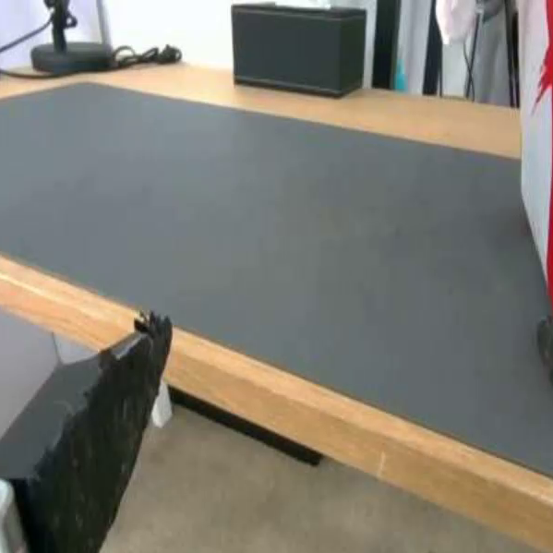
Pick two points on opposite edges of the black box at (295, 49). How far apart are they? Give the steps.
True size: about 22.8 cm
Edge pixels: (233, 47), (364, 53)
Size in pixels = sqrt((364 - 233)^2 + (53 - 47)^2) = 131 px
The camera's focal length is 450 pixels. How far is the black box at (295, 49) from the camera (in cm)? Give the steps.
Depth = focal length * true size / size in pixels = 450 * 22.8 / 131 = 78.3 cm
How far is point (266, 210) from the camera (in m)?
0.42
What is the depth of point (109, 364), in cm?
9.8
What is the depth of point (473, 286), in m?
0.34
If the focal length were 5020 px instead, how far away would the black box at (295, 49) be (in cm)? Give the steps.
Depth = focal length * true size / size in pixels = 5020 * 22.8 / 131 = 873.7 cm
